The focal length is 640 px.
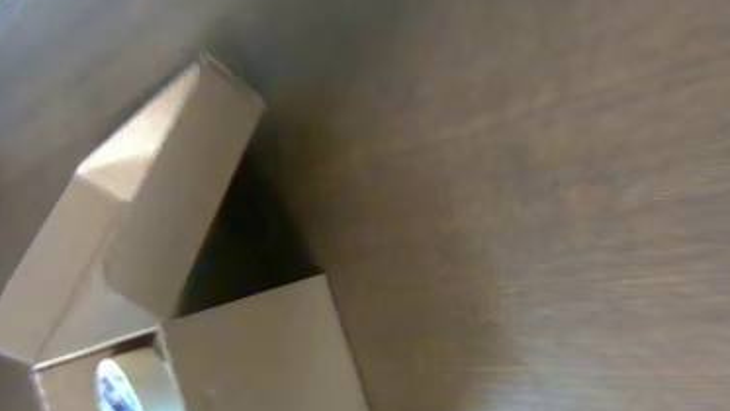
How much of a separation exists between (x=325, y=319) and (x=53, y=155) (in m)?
0.36

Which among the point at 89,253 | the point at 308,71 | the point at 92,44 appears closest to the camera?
the point at 308,71

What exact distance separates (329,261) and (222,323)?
7.3 centimetres

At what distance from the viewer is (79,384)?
1.435 ft

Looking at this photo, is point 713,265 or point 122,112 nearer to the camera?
point 713,265

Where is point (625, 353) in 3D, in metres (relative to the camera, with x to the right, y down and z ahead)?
(0.105, 0.059, 0.243)

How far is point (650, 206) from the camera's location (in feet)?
0.75

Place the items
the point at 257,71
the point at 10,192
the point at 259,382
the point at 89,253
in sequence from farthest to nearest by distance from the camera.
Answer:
the point at 10,192, the point at 89,253, the point at 257,71, the point at 259,382

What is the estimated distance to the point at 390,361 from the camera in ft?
1.10

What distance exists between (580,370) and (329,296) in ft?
0.49

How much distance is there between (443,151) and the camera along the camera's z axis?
29.3 centimetres

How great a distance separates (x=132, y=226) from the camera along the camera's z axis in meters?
0.29

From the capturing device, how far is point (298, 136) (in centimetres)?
36.1

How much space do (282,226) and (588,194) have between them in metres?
0.19

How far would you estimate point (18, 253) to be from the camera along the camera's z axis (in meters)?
0.69

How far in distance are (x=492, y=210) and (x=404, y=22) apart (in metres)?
0.10

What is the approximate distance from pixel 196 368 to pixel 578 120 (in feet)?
0.66

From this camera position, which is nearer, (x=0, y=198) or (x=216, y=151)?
(x=216, y=151)

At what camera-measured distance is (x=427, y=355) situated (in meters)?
0.32

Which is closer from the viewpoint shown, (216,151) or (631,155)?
(631,155)

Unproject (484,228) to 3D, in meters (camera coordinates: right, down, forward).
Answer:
(0.054, 0.010, 0.283)

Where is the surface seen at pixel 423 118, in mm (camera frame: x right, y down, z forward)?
(28, -40, 298)

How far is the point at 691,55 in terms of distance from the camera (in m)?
0.21
